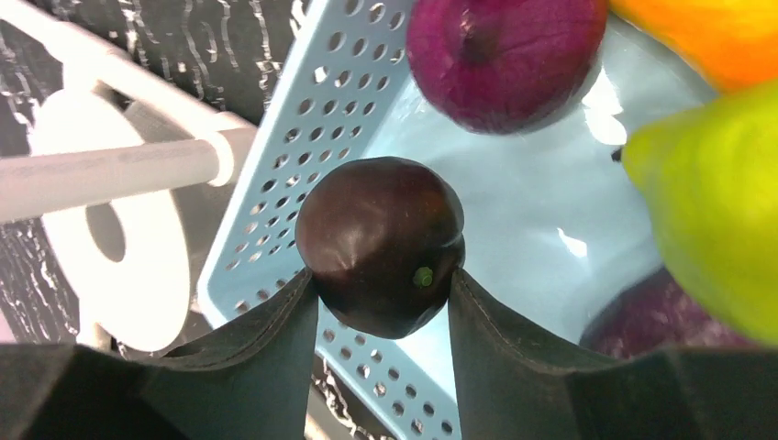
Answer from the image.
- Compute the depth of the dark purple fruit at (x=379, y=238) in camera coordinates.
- It's 0.121 m away.
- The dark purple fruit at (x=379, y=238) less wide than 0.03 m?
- nope
